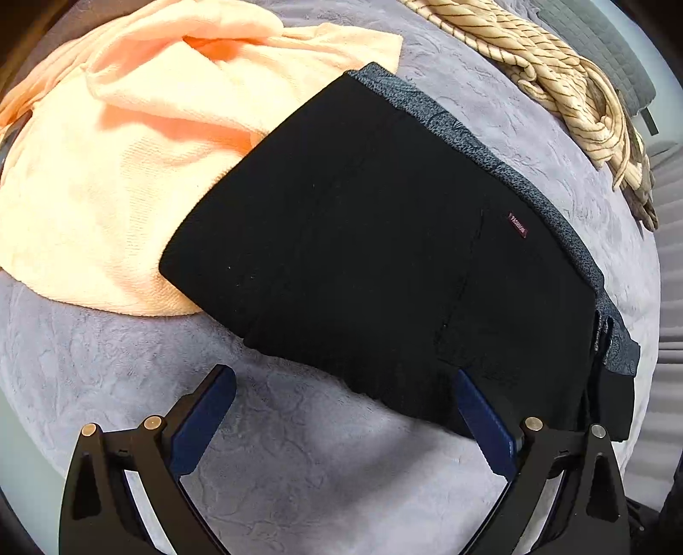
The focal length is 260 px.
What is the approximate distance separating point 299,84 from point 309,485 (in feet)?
0.832

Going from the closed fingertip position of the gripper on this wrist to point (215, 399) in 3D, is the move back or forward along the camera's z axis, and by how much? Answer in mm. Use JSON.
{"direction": "back", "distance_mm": 41}

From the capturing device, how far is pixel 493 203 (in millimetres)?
158

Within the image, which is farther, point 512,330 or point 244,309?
point 512,330

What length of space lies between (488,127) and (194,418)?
305 millimetres

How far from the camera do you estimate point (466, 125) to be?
0.614ft

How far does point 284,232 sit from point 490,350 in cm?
13.4

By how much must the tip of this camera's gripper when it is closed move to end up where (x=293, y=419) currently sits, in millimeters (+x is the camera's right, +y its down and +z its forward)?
(-24, 29, -12)

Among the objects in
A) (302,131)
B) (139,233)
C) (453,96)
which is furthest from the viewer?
(453,96)

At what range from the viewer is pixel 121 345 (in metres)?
0.103

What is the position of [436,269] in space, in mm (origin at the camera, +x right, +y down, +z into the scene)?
(51, -12, 137)

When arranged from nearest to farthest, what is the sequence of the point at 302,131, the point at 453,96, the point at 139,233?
the point at 139,233
the point at 302,131
the point at 453,96

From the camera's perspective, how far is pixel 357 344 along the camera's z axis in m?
0.122

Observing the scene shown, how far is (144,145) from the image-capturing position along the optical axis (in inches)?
3.89

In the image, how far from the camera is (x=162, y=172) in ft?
0.342

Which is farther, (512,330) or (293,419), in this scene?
(512,330)

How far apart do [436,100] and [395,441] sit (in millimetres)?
269

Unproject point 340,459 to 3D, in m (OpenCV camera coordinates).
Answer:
(-0.001, 0.092, 0.122)

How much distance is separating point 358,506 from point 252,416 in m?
0.088

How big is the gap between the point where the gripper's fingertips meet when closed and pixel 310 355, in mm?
18

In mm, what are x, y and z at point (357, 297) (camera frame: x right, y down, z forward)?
(7, 3, 123)

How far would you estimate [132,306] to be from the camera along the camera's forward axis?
103 mm

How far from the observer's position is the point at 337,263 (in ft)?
0.405

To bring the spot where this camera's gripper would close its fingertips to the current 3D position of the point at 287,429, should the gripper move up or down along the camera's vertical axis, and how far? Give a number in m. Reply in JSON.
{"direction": "down", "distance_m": 0.035}

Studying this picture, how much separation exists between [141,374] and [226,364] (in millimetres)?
54

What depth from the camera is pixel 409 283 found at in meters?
0.132
